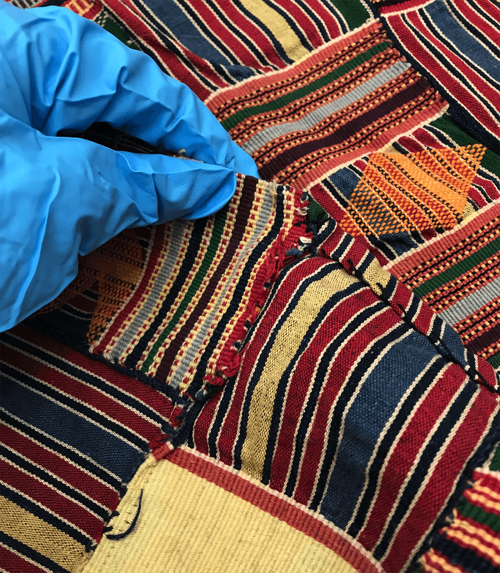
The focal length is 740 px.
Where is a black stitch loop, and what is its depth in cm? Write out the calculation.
Position in the image: (131, 525)
Edge pixels: (114, 539), (143, 490)
Span in pixels = √((143 − 114)² + (539 − 490)²) = 57 px
True span ≈ 1.8 cm
Distance from the camera = focal length × true span ÷ span in pixels = 740 × 1.8 ÷ 57 = 23.4 cm
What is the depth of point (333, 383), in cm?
22.1
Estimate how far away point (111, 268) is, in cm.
25.7
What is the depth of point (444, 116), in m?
0.27
